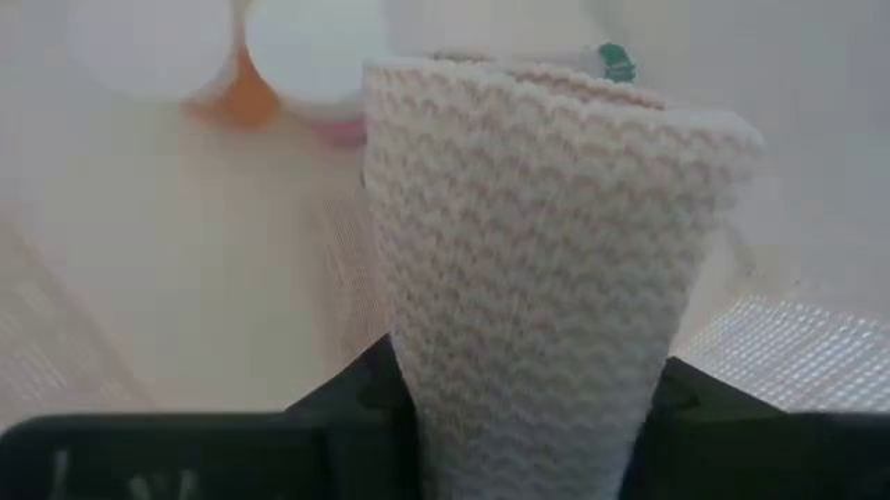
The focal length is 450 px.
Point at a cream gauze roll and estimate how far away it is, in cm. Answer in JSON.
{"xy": [551, 185], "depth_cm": 5.3}
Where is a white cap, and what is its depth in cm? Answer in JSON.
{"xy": [153, 46], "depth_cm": 13.8}
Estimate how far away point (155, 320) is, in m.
0.199
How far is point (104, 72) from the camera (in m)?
0.137
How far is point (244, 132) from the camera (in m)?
0.204
